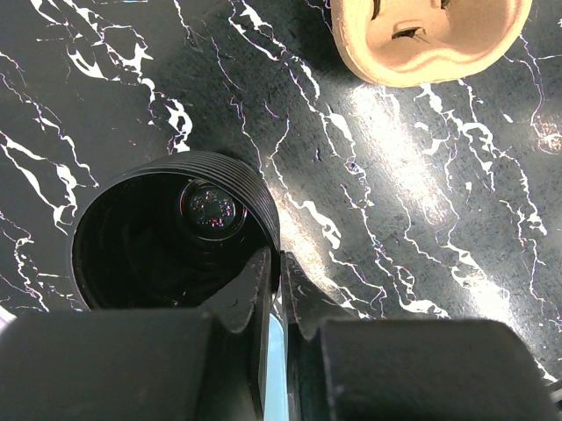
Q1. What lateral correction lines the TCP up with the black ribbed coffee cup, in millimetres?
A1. left: 69 mm

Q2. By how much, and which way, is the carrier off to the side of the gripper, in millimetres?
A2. right: 94 mm

